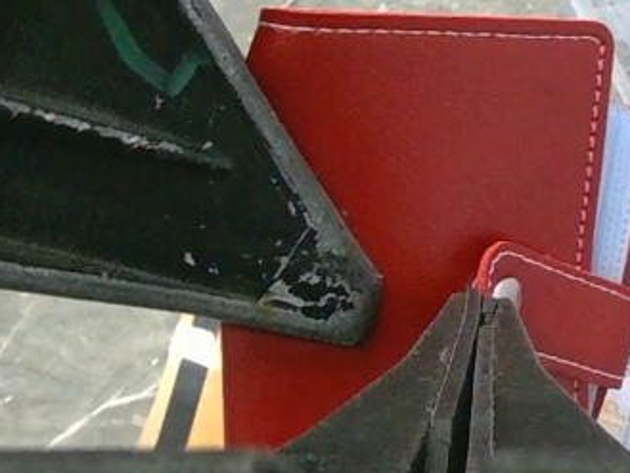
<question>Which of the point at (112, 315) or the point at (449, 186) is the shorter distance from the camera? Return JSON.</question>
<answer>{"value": "point at (449, 186)"}</answer>
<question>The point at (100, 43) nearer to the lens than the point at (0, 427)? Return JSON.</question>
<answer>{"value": true}</answer>
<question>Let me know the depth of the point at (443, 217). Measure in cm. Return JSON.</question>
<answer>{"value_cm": 14.7}</answer>
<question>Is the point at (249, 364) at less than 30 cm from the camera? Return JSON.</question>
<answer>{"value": true}</answer>
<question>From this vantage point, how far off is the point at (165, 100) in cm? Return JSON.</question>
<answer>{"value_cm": 13.3}</answer>
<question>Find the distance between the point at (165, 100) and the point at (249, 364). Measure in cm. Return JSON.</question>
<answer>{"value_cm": 4.8}</answer>
